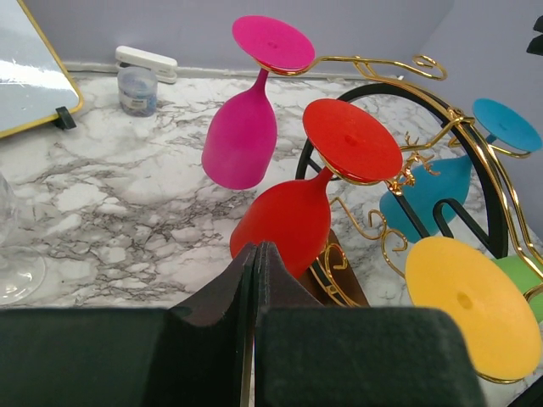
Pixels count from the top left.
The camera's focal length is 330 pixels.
Input: What distance is there between the spot at (176, 266) and the spot at (501, 370) in inches? A rough figure will do.
Output: 14
Input: What's the camera depth reading for the spot at (501, 370) in inches? A rough figure will do.
Output: 6
Input: Verify: the spot at (176, 266) has smaller depth from the camera than the spot at (520, 191).
Output: Yes
Input: Which one is farther, camera-wise: the spot at (301, 246) or the spot at (76, 133)?
Output: spot at (76, 133)
Input: What's the camera's distance to the spot at (321, 107) in inches? A rough figure will do.
Output: 9
Input: In three-dimensional space, how far apart are the spot at (337, 164) and the spot at (520, 191) in inches? A rough figure will do.
Output: 31
Input: What's the z-distance of the spot at (337, 164) from the camera in inches? A rough figure will do.
Output: 8
